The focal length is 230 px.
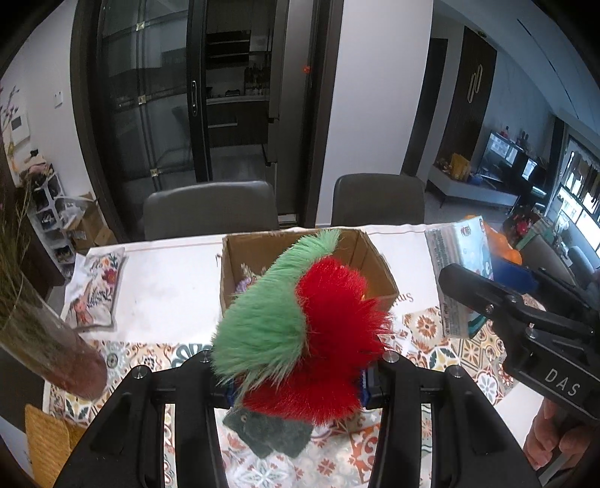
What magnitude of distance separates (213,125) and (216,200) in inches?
109.00

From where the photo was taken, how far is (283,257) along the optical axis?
0.310 feet

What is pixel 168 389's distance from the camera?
0.06 meters

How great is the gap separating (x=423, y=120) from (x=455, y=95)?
0.61m

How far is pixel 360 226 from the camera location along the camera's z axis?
27.39 inches

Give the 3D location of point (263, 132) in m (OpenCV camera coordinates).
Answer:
(-0.473, -1.689, 2.841)

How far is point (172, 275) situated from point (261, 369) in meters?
0.49

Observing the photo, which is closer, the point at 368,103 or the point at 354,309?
the point at 354,309

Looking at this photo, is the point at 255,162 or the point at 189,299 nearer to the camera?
the point at 189,299

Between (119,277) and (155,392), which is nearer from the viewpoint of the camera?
(155,392)

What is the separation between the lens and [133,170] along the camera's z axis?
119.3 centimetres

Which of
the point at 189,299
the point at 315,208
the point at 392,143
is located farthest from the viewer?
the point at 315,208

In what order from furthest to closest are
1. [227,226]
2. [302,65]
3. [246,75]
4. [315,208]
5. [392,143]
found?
[246,75] → [315,208] → [392,143] → [302,65] → [227,226]

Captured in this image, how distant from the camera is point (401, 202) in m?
0.71

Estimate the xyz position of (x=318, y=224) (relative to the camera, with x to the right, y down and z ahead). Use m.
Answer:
(0.156, -0.230, 1.715)

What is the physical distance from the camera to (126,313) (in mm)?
385

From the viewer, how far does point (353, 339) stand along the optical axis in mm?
74

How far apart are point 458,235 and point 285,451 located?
330 millimetres

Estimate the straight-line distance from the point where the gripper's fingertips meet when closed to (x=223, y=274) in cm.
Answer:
19.2

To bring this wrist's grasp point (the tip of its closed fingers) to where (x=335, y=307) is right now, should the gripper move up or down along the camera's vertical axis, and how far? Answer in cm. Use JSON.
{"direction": "up", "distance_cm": 1.7}

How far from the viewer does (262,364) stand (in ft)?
0.21

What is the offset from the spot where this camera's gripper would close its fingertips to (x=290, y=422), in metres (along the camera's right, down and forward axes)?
(-0.009, 0.194, 0.127)

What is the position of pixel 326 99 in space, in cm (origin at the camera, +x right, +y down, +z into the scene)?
(16.1, -86.3, 106.0)

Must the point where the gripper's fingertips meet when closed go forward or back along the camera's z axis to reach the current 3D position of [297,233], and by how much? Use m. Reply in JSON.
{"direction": "forward", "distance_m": 0.241}

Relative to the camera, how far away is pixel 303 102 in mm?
1254

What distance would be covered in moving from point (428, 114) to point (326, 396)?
3.22 meters

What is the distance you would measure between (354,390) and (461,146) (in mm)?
3270
